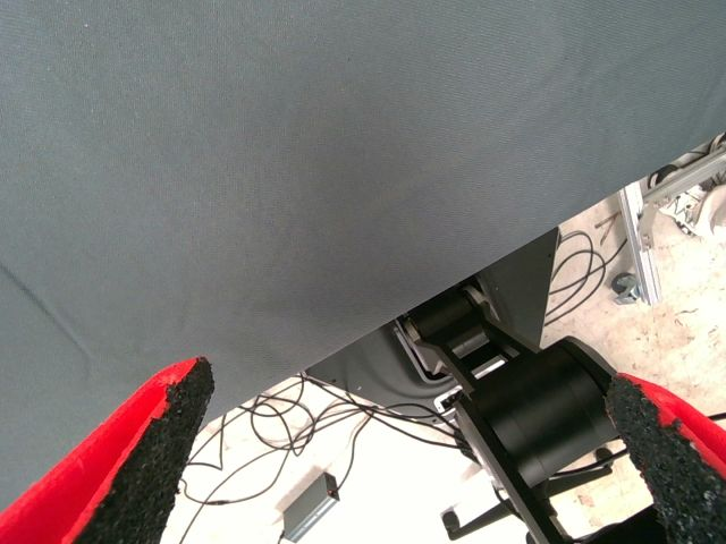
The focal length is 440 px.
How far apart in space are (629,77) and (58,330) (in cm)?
30.5

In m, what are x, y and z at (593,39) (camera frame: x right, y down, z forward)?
(0.108, -0.115, 0.211)

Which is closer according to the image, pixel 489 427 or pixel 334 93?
pixel 334 93

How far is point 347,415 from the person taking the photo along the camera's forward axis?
1274 mm

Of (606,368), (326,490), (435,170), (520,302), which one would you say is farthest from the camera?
(326,490)

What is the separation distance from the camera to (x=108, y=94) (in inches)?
6.85

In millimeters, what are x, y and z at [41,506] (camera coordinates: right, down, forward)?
(-44, 31, 58)

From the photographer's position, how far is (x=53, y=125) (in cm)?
17.4

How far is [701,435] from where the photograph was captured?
7.3 cm

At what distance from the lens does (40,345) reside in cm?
20.4

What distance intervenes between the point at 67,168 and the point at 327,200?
0.359 ft

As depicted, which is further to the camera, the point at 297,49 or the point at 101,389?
the point at 101,389

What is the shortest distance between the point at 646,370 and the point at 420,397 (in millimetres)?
866

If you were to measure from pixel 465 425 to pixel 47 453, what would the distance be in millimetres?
414

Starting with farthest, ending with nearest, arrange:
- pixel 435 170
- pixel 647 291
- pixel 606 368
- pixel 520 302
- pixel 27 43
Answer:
pixel 647 291
pixel 520 302
pixel 606 368
pixel 435 170
pixel 27 43

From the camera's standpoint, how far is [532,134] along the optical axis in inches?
8.71

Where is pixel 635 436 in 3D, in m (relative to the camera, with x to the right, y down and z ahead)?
(0.053, 0.032, 0.087)

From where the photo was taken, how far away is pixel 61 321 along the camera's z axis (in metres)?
0.20

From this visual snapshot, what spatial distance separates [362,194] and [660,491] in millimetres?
166

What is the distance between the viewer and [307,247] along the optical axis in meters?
0.22

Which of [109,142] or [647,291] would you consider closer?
[109,142]

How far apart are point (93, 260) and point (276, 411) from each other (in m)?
1.10

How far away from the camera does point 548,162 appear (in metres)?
0.23
